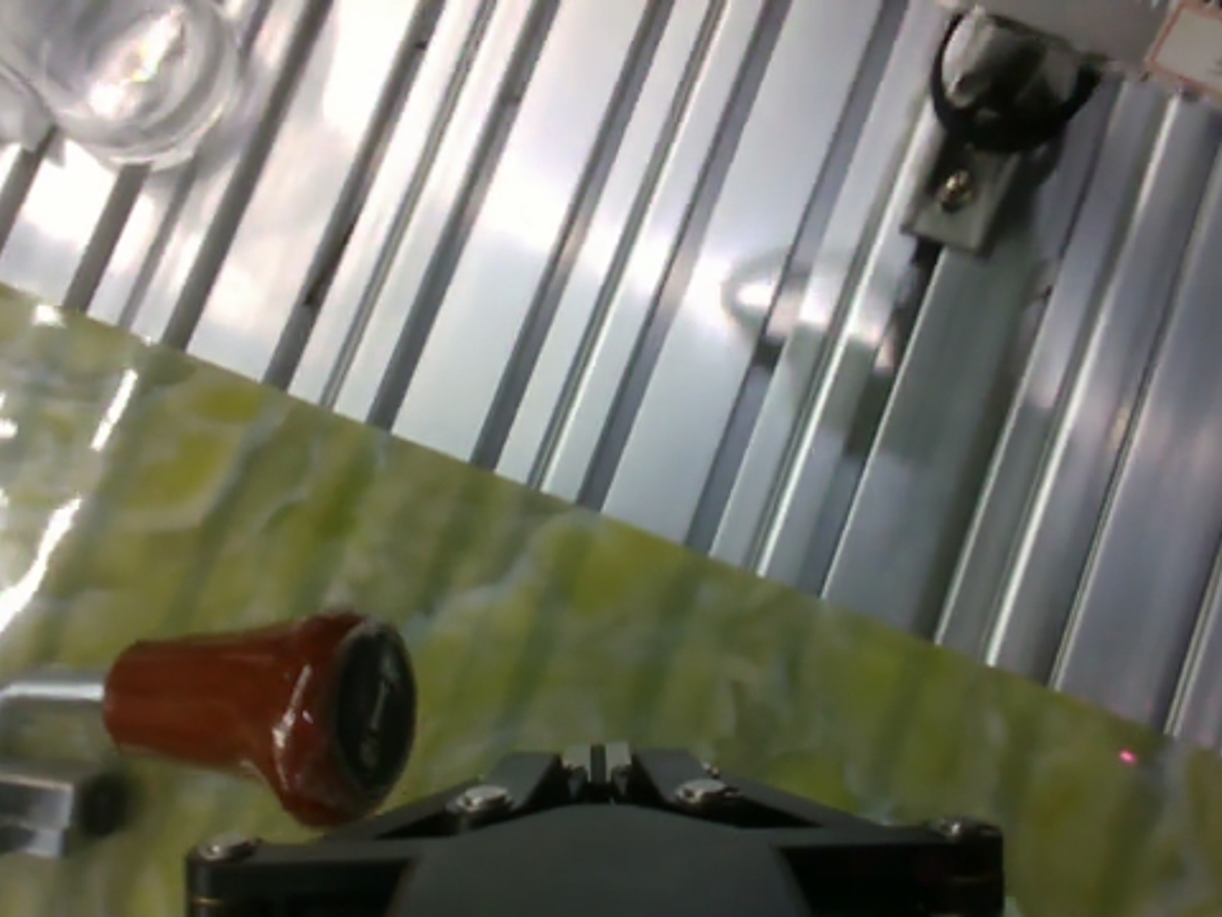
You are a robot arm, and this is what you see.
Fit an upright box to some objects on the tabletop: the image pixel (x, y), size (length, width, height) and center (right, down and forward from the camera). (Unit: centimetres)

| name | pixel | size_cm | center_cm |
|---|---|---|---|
| metal bracket | [958, 202] | [3.2, 2.9, 1.8] | [12.0, -8.9, 39.7] |

